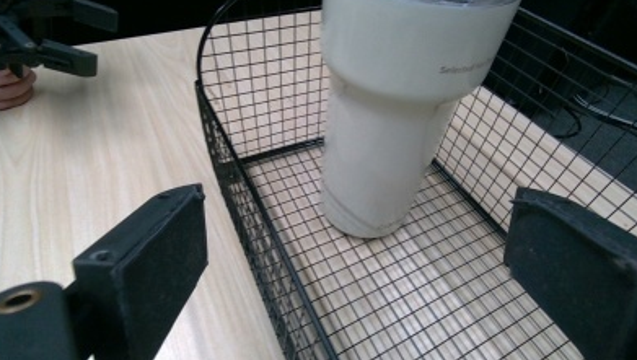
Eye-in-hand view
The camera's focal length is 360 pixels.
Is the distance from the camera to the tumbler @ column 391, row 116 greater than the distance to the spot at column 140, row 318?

Yes

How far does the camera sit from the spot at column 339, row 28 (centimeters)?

About 17.3 cm

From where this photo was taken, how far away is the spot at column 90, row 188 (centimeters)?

About 31.3 cm

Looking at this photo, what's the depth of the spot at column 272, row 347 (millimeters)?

About 236 mm

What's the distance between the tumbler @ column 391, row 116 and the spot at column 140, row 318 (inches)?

About 6.3 in

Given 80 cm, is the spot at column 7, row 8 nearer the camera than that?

Yes

